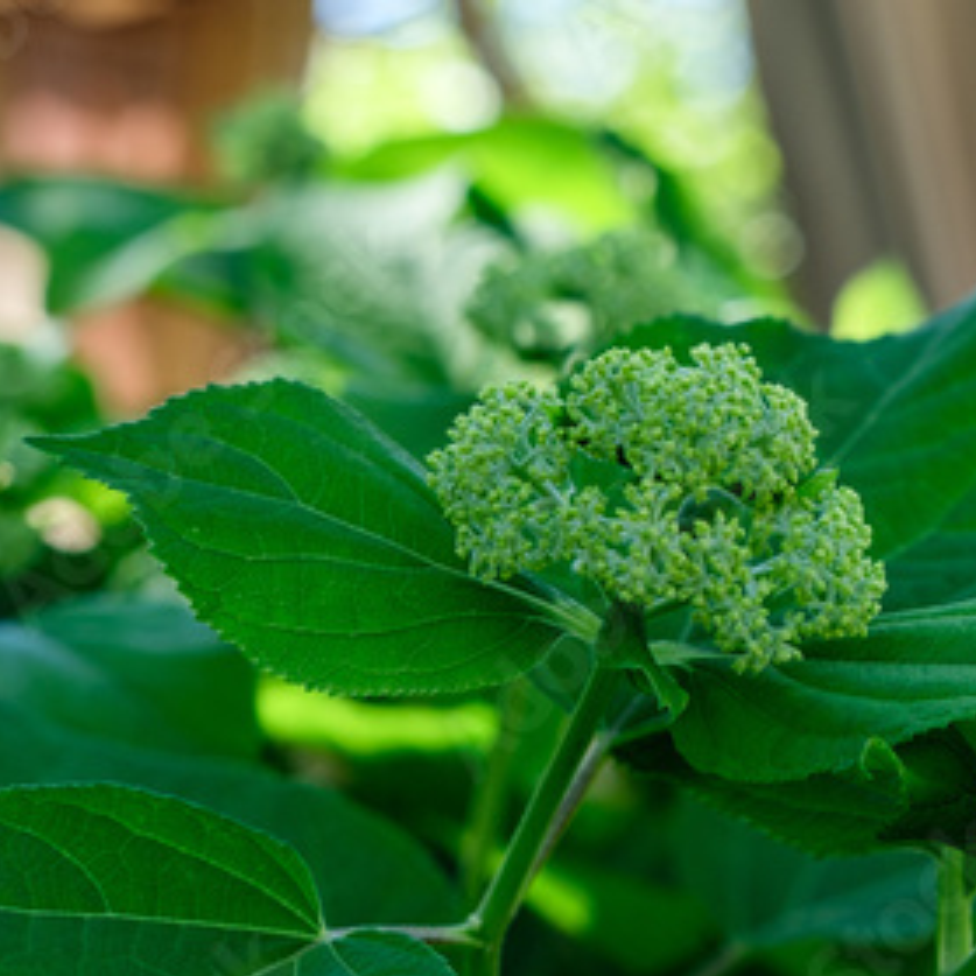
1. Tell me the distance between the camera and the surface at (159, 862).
0.468 m
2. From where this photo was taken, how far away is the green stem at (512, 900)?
0.473 m
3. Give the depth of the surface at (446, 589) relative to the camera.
0.468 m
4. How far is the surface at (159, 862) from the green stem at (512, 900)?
0.058 m
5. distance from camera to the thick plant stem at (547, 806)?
0.468 m
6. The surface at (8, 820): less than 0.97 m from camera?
yes
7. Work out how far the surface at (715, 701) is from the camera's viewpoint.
0.467 m
